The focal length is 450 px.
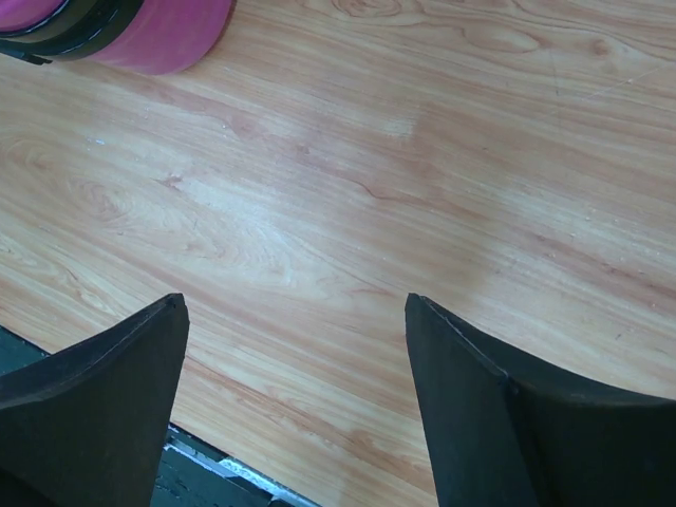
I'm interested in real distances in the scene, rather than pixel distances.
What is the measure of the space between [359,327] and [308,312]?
3.9 cm

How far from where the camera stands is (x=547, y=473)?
68 millimetres

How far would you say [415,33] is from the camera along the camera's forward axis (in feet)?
0.94

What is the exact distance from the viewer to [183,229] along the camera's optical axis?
351mm

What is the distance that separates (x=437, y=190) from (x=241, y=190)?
14.1 centimetres

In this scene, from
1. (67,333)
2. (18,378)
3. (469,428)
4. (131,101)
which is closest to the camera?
(18,378)

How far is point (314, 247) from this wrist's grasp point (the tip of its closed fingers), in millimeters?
181

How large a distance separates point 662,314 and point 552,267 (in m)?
0.07

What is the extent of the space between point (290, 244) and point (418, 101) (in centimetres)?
13.0

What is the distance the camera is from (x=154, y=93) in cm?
33.6

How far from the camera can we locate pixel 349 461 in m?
0.35

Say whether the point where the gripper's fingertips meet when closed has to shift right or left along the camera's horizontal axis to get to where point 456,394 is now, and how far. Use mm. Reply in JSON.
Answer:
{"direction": "right", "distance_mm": 46}

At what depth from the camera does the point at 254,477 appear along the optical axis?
37.6 centimetres

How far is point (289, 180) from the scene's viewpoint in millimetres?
323

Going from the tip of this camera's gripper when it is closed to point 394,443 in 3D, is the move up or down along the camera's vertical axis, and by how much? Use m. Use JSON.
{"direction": "down", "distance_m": 0.123}

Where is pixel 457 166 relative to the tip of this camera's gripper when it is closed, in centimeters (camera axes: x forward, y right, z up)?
(14.7, 9.5, 7.3)

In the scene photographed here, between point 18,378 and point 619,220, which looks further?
point 619,220

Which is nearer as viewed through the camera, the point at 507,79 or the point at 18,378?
the point at 18,378

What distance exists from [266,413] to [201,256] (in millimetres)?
137

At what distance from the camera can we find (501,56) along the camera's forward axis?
279 millimetres

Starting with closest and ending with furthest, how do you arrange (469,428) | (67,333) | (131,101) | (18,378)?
(18,378) < (469,428) < (131,101) < (67,333)

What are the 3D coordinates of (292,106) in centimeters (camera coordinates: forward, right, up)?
(31.3, -3.3, 10.3)

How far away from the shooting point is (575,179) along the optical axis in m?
0.28

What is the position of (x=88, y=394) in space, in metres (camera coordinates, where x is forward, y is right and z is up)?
(0.076, -0.044, -0.025)

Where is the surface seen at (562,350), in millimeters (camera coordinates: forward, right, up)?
(301, 142, -61)

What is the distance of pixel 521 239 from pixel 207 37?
0.24 meters

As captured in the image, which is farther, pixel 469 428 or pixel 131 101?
pixel 131 101
